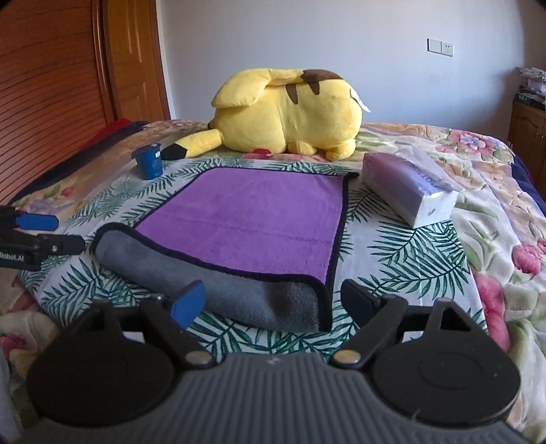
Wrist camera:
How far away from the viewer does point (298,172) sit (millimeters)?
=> 458 millimeters
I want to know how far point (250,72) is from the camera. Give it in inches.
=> 21.6 inches
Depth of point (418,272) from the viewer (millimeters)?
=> 249 millimeters
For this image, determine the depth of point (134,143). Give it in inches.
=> 27.8 inches
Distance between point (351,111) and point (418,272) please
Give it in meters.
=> 0.412 meters
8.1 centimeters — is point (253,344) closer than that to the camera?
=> No
